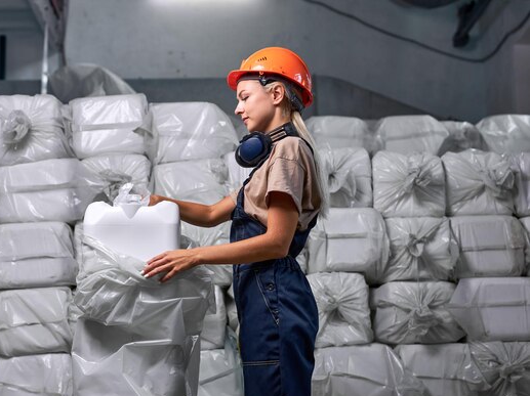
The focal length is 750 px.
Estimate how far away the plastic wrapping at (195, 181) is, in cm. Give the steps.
Edge pixels: (153, 186), (227, 181)
True size ≈ 30.7 cm
Size in pixels = √((227 − 153)² + (186 − 181)²) = 74 px
Distance = focal length × true size ÷ size in pixels = 750 × 30.7 ÷ 74 = 311.1 cm
